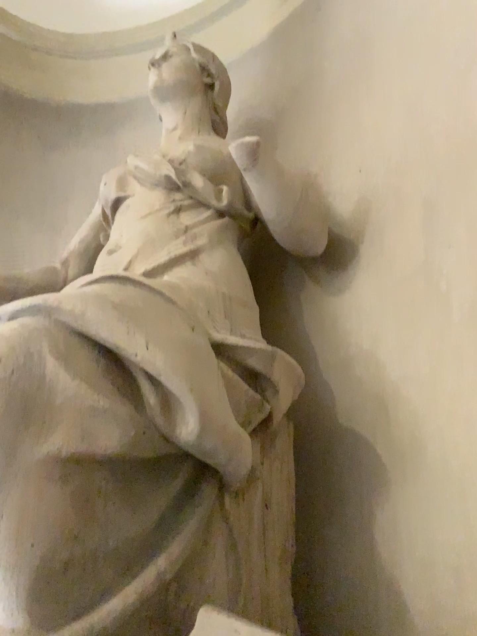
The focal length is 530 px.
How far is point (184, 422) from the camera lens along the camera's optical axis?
1128mm

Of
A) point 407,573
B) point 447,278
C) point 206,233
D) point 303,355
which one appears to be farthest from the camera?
point 303,355

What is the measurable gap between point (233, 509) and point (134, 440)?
0.44m

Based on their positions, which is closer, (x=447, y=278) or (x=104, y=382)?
(x=104, y=382)

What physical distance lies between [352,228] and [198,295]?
87 centimetres

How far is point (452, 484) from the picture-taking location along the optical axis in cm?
143

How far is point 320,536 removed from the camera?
178cm

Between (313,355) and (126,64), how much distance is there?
2.79m

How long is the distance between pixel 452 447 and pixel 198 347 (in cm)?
76

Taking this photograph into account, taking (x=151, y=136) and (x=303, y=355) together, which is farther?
(x=151, y=136)

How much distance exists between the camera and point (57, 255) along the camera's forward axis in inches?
121

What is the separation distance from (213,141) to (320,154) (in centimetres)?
57

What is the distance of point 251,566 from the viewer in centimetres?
140

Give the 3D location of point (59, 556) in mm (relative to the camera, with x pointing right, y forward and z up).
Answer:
(-337, 996, -450)

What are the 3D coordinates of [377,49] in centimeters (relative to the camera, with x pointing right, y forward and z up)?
(59, 228, 115)

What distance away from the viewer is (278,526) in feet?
5.05

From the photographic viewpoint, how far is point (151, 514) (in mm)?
1172

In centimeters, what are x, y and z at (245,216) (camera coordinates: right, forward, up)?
(3, 215, 40)

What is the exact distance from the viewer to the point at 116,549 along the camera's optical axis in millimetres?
1085

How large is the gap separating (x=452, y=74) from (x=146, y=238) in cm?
117

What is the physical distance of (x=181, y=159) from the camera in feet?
6.72

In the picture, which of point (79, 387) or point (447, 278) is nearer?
point (79, 387)

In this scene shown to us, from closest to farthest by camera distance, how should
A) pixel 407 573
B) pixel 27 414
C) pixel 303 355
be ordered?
pixel 27 414 → pixel 407 573 → pixel 303 355
